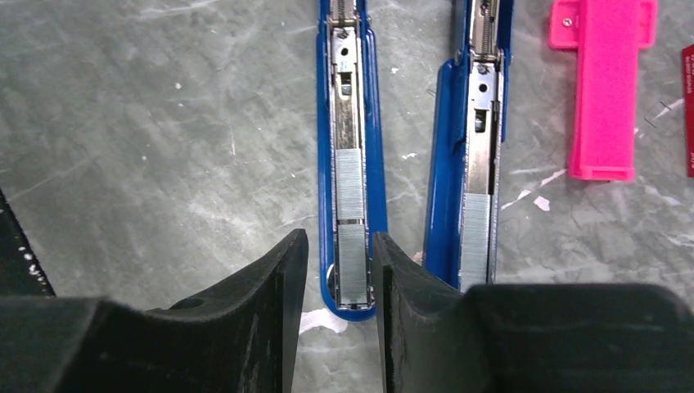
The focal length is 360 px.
<question>How far does the camera sit from the spot at pixel (263,169)?</question>
<answer>193mm, roughly.</answer>
<question>Which one's further back, the spot at pixel (496,126) or the spot at pixel (29,237)?</question>
<answer>It's the spot at pixel (29,237).</answer>
<question>How far away does the spot at pixel (172,205) sit from the point where this was shot?</question>
<answer>The spot at pixel (172,205) sits about 195mm away.</answer>
<question>Find the distance between the spot at pixel (561,143) and the camera.</question>
<answer>186mm from the camera.</answer>
<question>the camera and the spot at pixel (559,168) less than 130mm apart? Reply YES or NO.</question>
<answer>NO</answer>
<question>So how far away from us is the spot at pixel (177,241) in this picture?</question>
<answer>194mm, roughly.</answer>
<question>In the actual world, the spot at pixel (177,241) is how far from the spot at pixel (559,168)?</question>
<answer>~209mm</answer>
